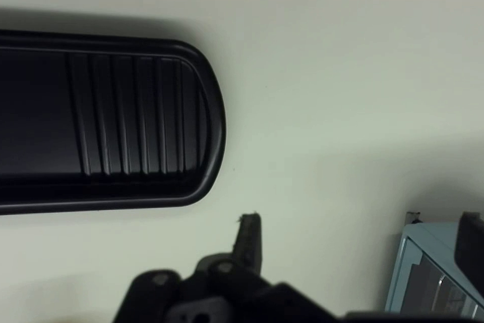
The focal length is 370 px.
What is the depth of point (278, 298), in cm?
9.4
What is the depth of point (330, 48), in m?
0.366
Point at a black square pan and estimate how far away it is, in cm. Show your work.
Position in the image: (93, 121)
Edges: (94, 36), (94, 210)
Size in pixels = 210 - 36 = 174 px
True size ≈ 15.3 cm
Depth = focal length · true size / size in pixels = 370 · 15.3 / 174 = 32.5 cm
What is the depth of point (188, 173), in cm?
37.3
